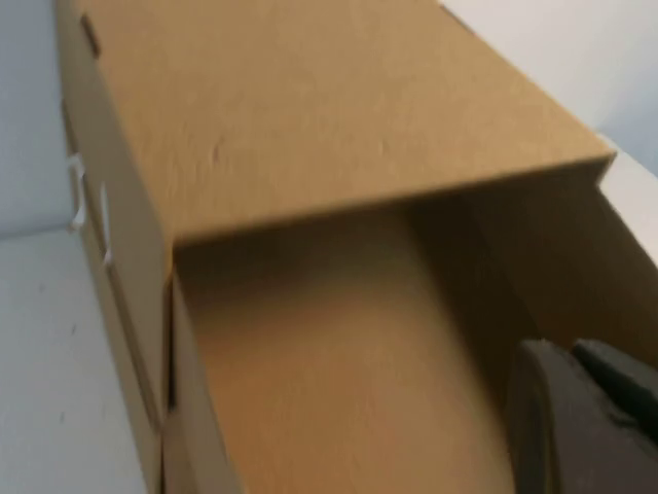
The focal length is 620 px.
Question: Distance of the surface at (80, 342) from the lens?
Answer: Somewhere near 0.545 m.

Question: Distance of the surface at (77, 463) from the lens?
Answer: Somewhere near 0.472 m.

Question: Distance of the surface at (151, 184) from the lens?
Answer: Somewhere near 0.288 m.

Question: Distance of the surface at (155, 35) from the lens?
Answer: Somewhere near 0.378 m.

